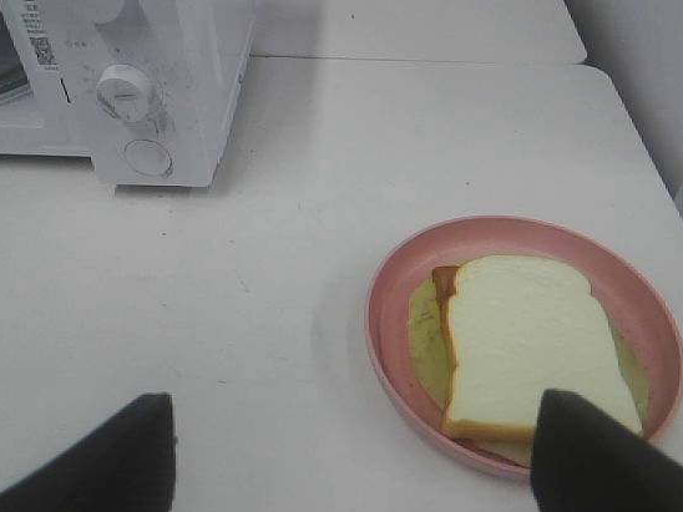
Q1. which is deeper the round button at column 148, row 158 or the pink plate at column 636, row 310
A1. The round button.

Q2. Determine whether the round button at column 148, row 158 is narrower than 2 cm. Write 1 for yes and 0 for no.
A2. 0

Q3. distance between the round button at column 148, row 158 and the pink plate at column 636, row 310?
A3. 37.6 cm.

